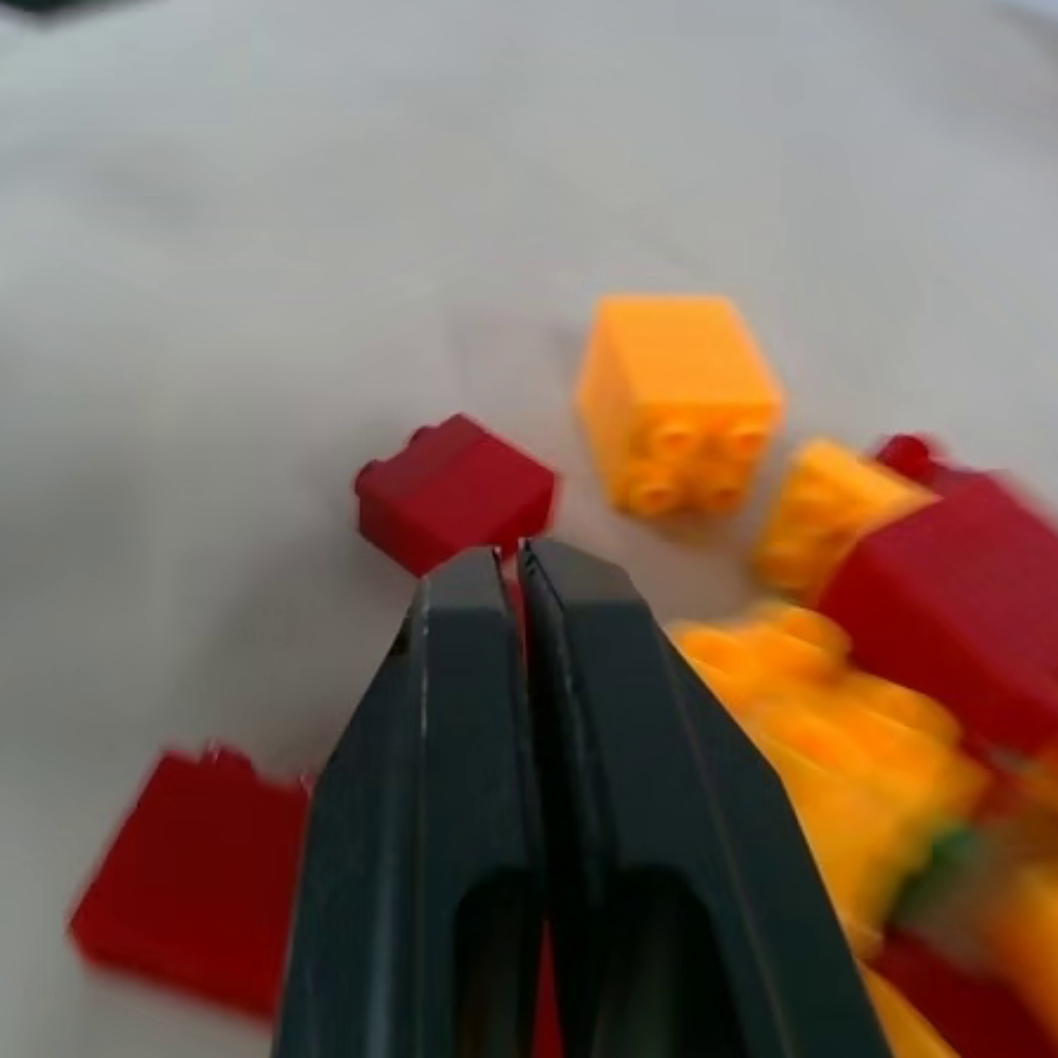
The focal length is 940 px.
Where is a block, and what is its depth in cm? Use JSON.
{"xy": [680, 398], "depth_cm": 18.5}
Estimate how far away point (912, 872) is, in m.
0.13
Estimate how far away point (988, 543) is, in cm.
14.9
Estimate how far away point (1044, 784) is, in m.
0.14
